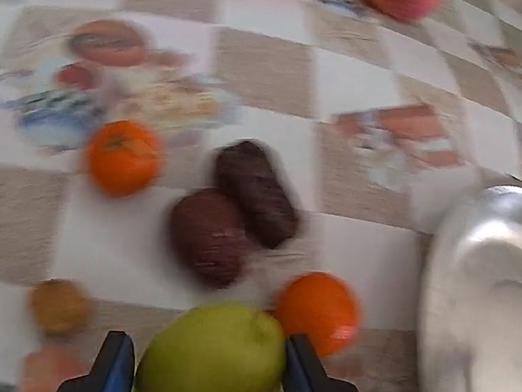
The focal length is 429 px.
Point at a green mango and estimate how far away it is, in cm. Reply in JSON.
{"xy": [209, 372], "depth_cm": 9.9}
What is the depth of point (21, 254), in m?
0.19
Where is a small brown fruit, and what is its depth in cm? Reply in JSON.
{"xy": [57, 307], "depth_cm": 16.5}
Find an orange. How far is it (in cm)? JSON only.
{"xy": [123, 157], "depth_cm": 18.8}
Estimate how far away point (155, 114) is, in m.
0.23
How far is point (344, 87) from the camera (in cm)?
26.4
